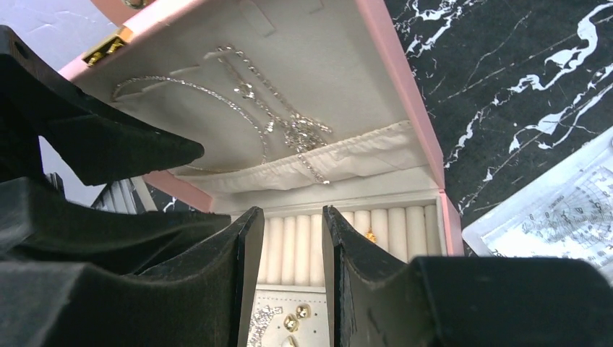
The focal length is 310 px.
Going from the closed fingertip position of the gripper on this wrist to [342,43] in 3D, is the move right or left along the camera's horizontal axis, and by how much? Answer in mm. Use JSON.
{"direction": "right", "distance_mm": 24}

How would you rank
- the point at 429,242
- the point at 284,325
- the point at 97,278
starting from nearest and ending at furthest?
the point at 97,278 < the point at 429,242 < the point at 284,325

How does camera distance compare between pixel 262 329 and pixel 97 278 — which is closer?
pixel 97 278

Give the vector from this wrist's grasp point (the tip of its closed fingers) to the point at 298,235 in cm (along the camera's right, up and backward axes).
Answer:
(0.0, -3.3, -12.1)

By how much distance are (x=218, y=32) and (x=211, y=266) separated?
112 millimetres

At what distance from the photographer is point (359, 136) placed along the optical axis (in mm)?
194

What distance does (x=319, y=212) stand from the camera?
0.265 meters

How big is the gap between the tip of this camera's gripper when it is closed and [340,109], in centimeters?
7.0

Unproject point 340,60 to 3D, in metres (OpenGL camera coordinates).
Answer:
(0.016, 0.056, -0.151)

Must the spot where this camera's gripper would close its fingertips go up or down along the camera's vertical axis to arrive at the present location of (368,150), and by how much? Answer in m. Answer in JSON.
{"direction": "up", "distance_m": 0.034}

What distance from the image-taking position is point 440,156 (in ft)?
0.687

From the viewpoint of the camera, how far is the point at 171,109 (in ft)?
0.671

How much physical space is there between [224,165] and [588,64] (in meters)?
0.310

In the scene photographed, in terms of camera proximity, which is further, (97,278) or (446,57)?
(446,57)

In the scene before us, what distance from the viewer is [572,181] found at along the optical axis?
23.5 cm

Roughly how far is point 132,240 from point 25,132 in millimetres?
70

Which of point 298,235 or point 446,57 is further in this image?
point 446,57

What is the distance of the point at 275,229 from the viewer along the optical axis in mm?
285

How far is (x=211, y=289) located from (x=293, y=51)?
4.61 inches

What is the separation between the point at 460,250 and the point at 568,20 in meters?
0.225

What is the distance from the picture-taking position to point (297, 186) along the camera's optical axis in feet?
0.825

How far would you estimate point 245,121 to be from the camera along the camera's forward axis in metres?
0.204

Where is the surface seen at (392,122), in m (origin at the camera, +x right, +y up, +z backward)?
(0.050, 0.032, -0.183)

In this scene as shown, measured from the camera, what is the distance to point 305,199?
0.869ft

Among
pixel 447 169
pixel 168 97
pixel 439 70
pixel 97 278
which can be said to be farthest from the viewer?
pixel 439 70

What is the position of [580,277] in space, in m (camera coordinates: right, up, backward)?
(0.029, -0.011, -0.033)
